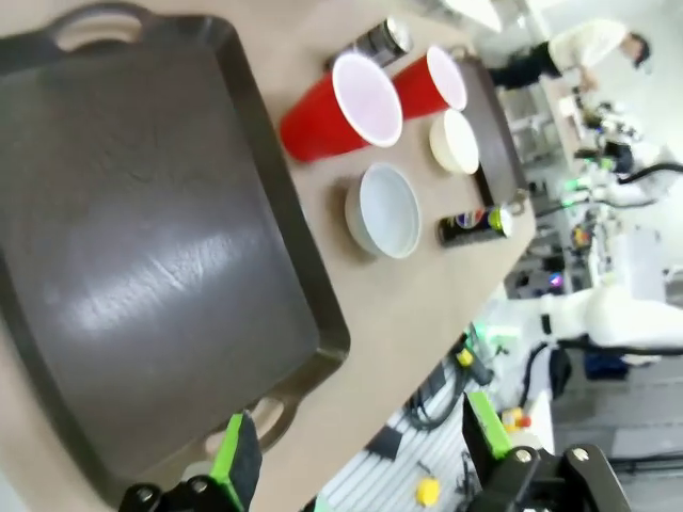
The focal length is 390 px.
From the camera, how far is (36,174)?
23.3 cm

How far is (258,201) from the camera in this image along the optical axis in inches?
15.23

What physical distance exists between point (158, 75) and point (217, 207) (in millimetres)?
145

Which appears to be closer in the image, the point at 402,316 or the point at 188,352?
the point at 188,352

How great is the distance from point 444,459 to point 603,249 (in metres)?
2.47

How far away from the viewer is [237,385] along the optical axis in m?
0.34

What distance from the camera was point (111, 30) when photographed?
0.28m

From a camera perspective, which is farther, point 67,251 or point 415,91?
point 415,91

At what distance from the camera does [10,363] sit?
0.20 metres

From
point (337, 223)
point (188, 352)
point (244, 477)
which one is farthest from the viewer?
point (337, 223)

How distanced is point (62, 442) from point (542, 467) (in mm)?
309

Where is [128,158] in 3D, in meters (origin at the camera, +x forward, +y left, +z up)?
(0.293, 0.176, 0.091)

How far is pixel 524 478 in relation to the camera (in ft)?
0.24

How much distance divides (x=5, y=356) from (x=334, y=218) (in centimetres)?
37.3

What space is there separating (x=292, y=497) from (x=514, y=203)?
801 millimetres

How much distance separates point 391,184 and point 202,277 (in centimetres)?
28.3

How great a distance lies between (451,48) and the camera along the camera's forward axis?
2.523 feet

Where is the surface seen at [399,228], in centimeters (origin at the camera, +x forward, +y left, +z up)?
(50.3, -8.7, 4.7)

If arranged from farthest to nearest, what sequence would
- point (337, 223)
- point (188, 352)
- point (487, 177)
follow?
point (487, 177) > point (337, 223) > point (188, 352)

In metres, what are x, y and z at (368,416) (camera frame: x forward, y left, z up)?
(0.467, -0.045, -0.194)

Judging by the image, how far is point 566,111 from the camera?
7.464 ft

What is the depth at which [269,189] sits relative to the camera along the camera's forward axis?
0.39 m

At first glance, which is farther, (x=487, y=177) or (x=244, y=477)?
(x=487, y=177)
